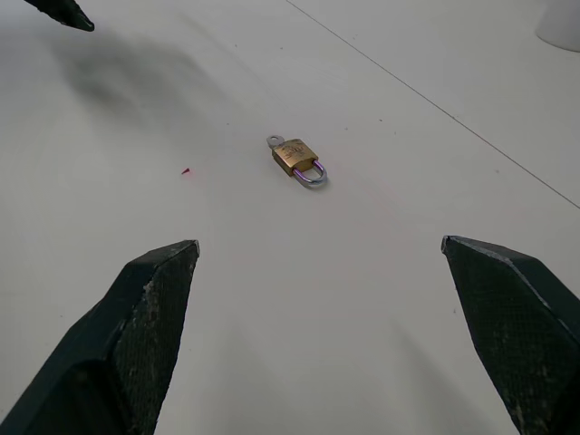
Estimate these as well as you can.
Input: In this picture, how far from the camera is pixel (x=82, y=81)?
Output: 28.0 centimetres
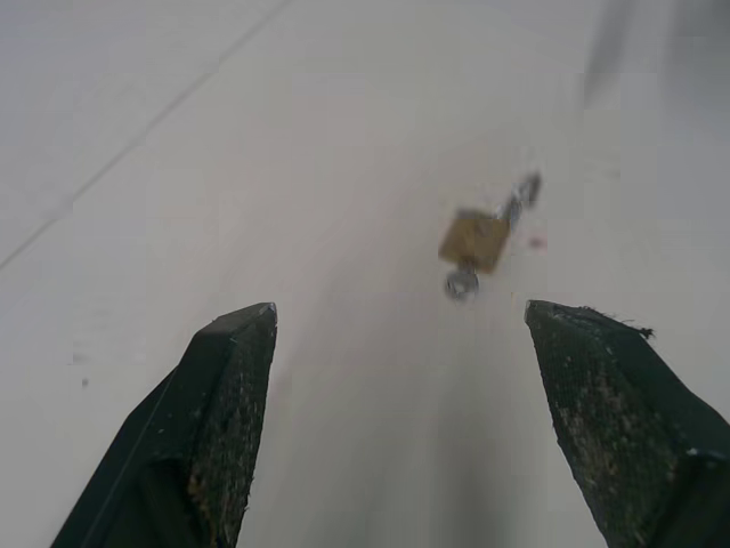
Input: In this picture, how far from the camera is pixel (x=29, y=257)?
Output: 22.0 centimetres
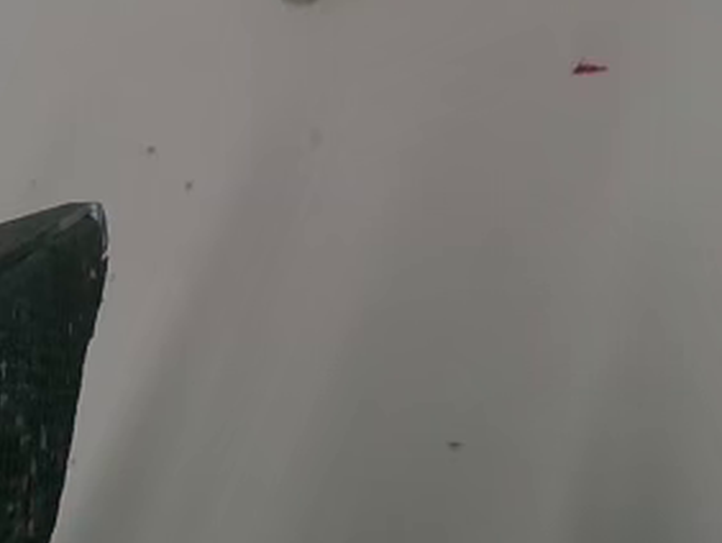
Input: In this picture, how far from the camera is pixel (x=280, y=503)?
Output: 16.7 centimetres
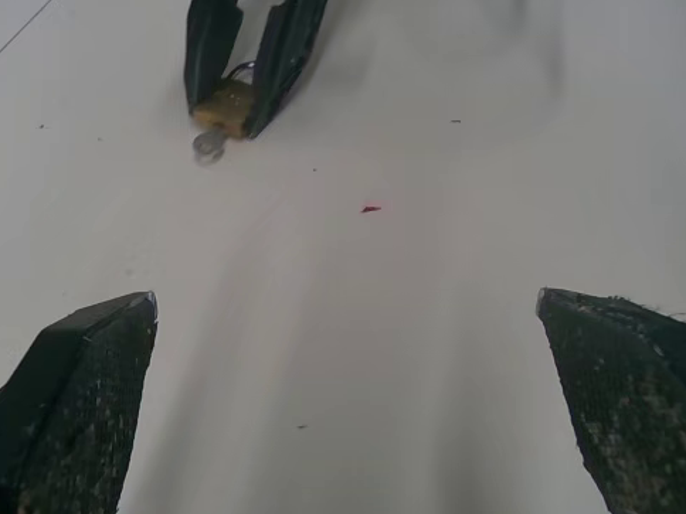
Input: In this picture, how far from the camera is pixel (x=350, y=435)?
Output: 15.9 centimetres
